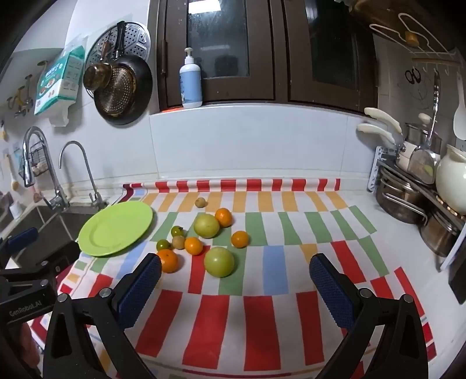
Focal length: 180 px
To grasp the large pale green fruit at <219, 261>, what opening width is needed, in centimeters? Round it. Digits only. 5
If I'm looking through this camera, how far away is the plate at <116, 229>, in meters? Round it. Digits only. 0.37
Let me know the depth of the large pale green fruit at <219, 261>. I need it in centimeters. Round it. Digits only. 26
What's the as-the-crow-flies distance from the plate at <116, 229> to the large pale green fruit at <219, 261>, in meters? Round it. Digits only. 0.29
